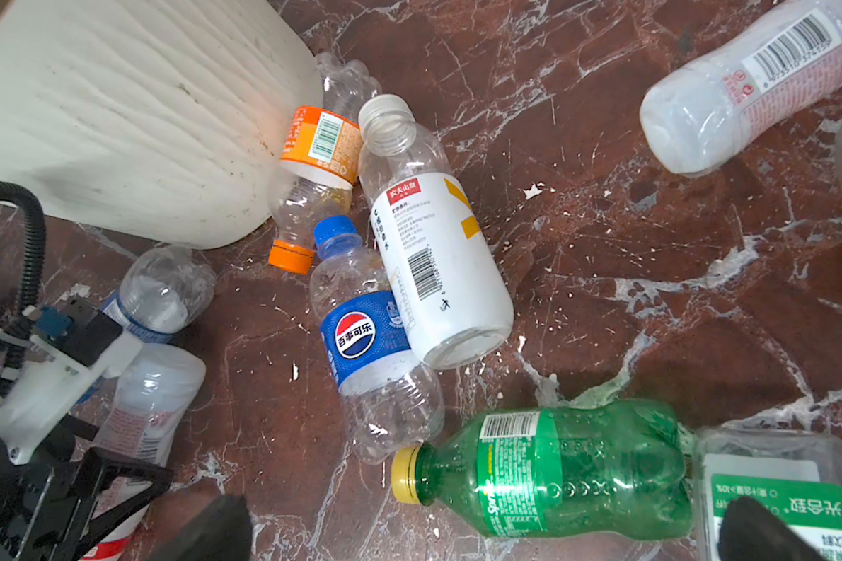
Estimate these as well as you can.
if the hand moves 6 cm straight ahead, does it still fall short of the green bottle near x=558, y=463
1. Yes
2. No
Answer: 1
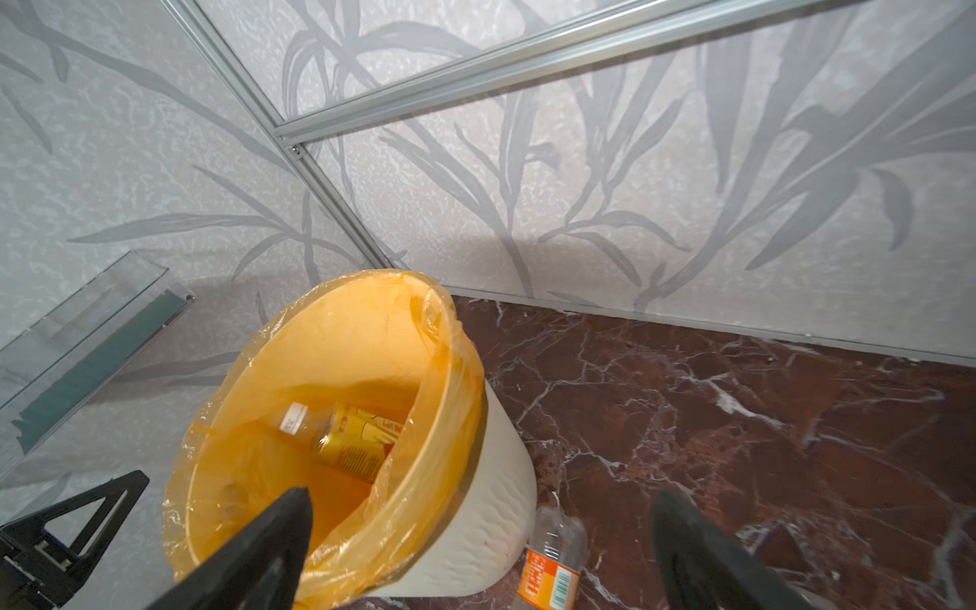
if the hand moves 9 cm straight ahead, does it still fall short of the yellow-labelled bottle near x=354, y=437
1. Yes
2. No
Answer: 1
